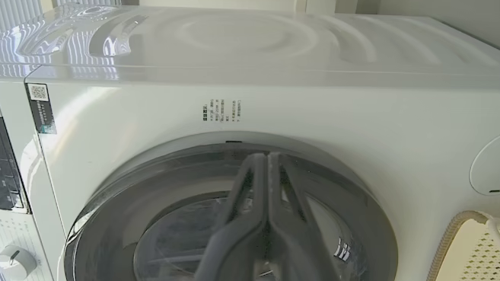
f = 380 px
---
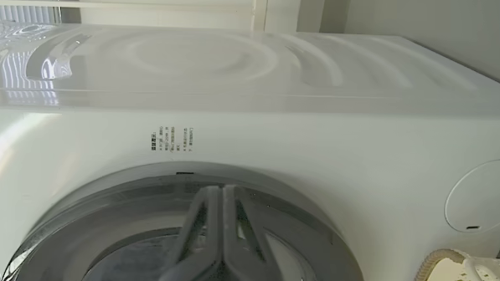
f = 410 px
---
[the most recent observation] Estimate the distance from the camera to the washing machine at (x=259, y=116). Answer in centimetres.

43.2 centimetres.

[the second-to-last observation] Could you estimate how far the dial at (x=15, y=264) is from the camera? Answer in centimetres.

53.7 centimetres.

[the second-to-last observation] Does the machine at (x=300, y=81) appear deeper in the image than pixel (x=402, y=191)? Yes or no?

No.

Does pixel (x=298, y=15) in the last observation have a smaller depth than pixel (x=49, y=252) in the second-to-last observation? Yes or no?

No.

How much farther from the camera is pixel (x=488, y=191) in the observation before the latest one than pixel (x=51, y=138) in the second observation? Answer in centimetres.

11.6 centimetres.

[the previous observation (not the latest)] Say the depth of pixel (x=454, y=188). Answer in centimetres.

52.2 centimetres.

